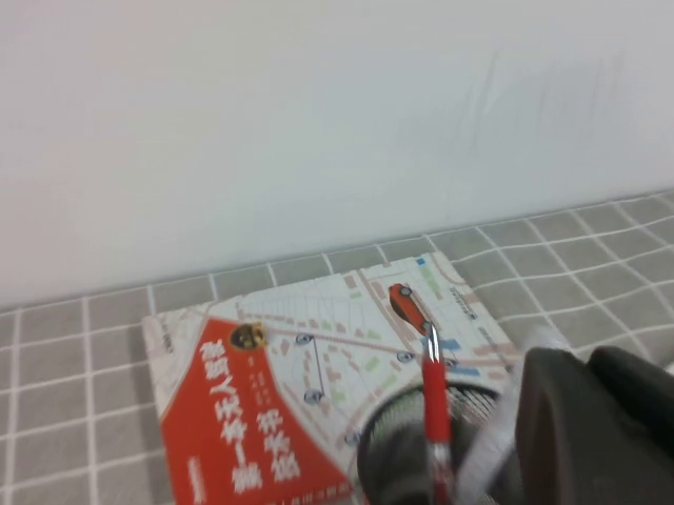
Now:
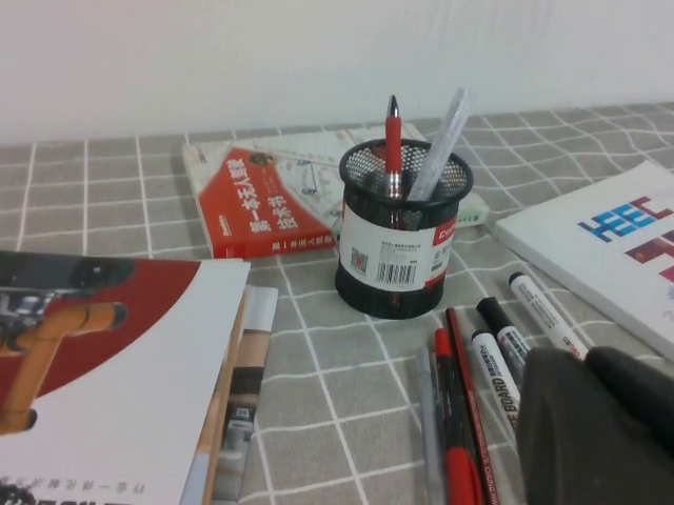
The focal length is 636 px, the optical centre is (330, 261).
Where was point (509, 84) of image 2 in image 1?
[561, 179]
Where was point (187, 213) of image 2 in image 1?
[149, 439]
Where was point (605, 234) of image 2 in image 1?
out of view
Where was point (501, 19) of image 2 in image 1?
[552, 108]
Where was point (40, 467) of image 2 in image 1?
out of view
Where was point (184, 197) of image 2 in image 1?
[145, 406]
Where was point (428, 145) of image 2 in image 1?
[486, 390]
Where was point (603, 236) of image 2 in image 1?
out of view
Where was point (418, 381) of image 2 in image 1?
out of view
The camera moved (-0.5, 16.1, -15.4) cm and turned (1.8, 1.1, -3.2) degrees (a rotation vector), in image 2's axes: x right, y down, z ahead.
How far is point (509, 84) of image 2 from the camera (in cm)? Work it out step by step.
In image 1: (561, 179)
Lens distortion: small
With the camera's turn undone = (561, 179) rotated by (-1.8, -1.1, 3.2) degrees = (550, 212)
Parallax in y = 212 - 84 = 128 px
Pixels from centre = 212 - 261 = -49 px
Depth = (focal length · move down - pixels from centre · move ahead) / parallax = (636 · 16.1 - (-49) · (-15.4)) / 128 = (10239.6 - 754.6) / 128 = 9485 / 128 = 74.1 cm
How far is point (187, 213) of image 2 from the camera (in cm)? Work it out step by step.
In image 1: (149, 439)
Lens distortion: small
With the camera's turn undone = (149, 439) rotated by (-1.8, -1.1, 3.2) degrees = (124, 451)
Parallax in y = 451 - 213 = 238 px
Pixels from centre = 451 - 261 = 190 px
Depth = (focal length · move down - pixels from centre · move ahead) / parallax = (636 · 16.1 - 190 · (-15.4)) / 238 = (10239.6 - (-2926)) / 238 = 13165.6 / 238 = 55.3 cm
